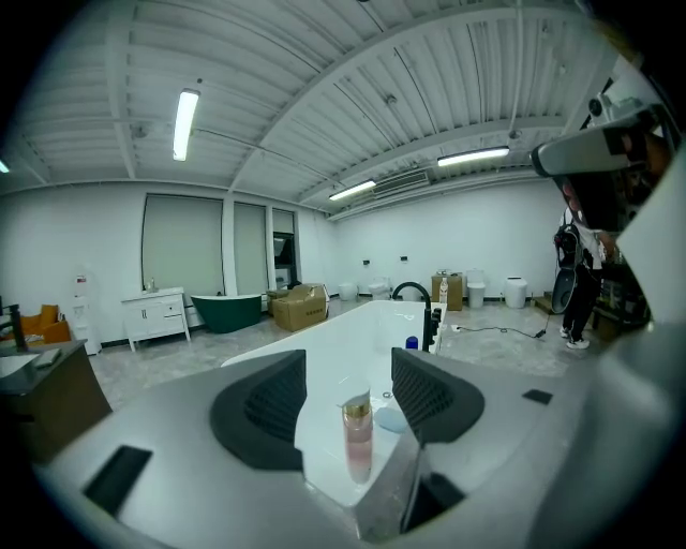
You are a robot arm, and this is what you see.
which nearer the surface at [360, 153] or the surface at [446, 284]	The surface at [446, 284].
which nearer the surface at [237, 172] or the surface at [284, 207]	The surface at [237, 172].
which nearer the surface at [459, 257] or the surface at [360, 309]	The surface at [360, 309].
